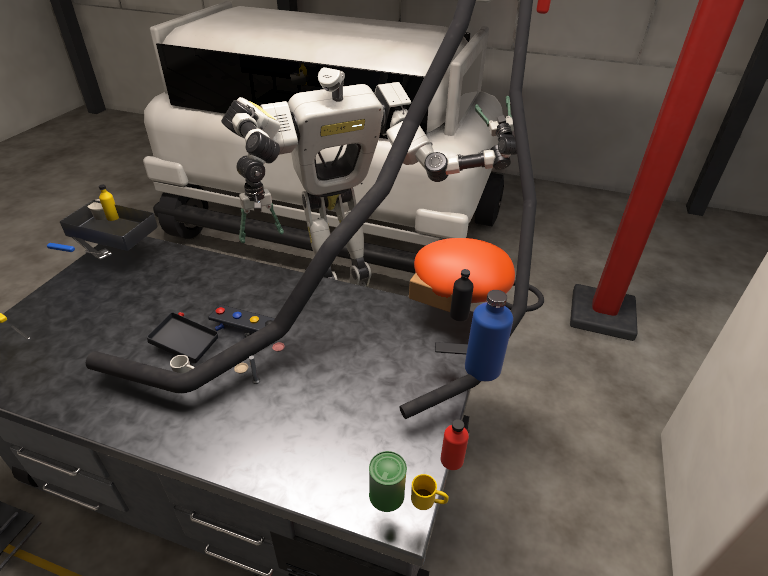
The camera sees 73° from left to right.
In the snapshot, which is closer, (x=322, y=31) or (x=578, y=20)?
(x=322, y=31)

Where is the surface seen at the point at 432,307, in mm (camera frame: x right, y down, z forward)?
(215, 86, 2315)

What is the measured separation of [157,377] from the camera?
1.812 metres

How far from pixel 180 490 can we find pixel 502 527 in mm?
1395

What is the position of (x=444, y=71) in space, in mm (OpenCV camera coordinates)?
(249, -892, 2150)

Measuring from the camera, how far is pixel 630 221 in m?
2.943

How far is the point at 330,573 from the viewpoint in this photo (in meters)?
1.843

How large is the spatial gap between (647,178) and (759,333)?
44.89 inches

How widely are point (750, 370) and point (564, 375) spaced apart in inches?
46.99

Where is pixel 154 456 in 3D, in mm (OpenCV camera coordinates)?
(-753, 553, 1713)

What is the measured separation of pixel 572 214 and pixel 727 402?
8.784 feet

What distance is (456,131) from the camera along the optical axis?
10.236 ft

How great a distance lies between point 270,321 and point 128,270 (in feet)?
2.849

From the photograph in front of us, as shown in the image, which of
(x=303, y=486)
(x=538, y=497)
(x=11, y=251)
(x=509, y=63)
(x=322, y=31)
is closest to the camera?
(x=303, y=486)

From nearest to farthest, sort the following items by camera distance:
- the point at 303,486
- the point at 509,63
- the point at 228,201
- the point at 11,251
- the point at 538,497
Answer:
the point at 303,486
the point at 538,497
the point at 228,201
the point at 11,251
the point at 509,63

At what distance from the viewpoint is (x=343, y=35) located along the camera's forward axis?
3.170 m

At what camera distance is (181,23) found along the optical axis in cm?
347.8

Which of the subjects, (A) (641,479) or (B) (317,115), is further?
(A) (641,479)

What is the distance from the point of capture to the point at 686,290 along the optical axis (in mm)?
3694

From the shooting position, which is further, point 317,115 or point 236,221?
point 236,221

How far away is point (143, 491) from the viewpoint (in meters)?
2.004

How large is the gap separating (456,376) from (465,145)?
1559 mm

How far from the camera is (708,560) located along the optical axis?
1915 mm
